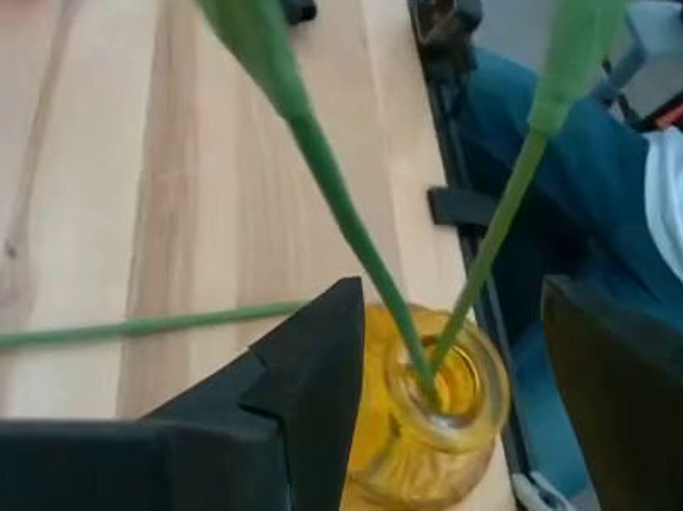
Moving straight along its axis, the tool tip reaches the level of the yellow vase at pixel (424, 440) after 1.6 in.
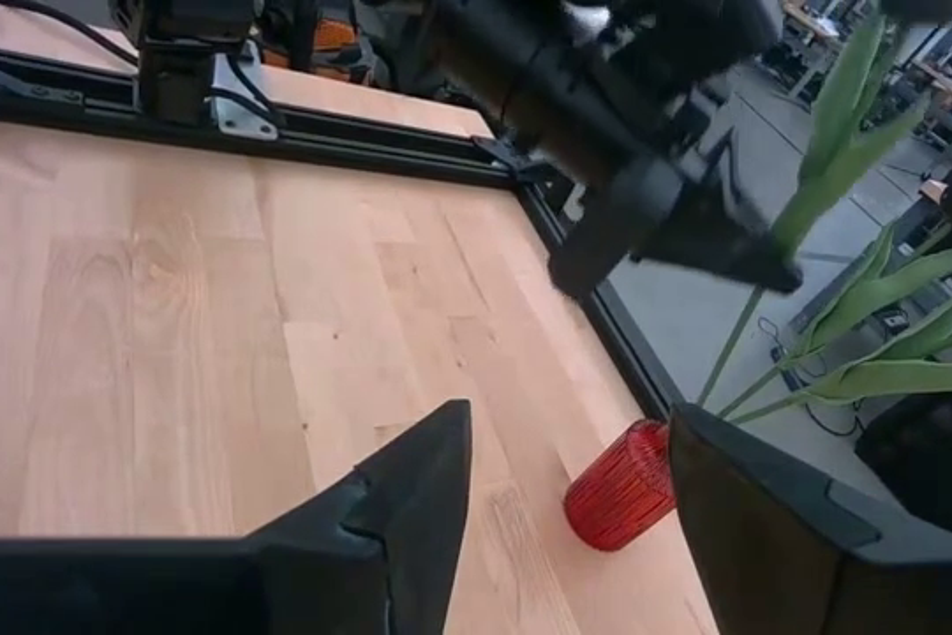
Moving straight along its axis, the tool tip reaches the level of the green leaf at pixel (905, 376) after 5.6 in.
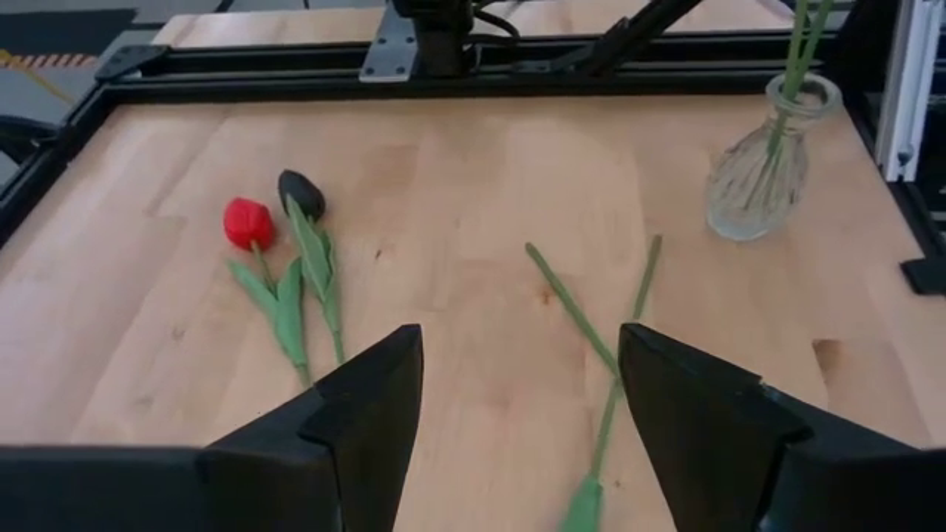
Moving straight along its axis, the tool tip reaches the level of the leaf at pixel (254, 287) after 8.9 in.
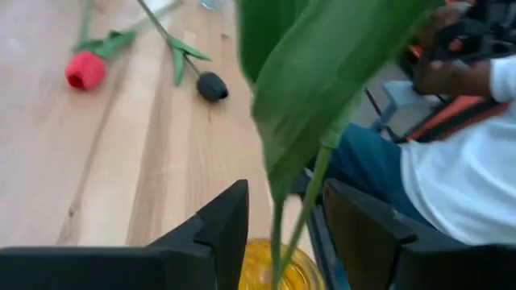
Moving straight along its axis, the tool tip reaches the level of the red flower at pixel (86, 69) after 7.8 in.
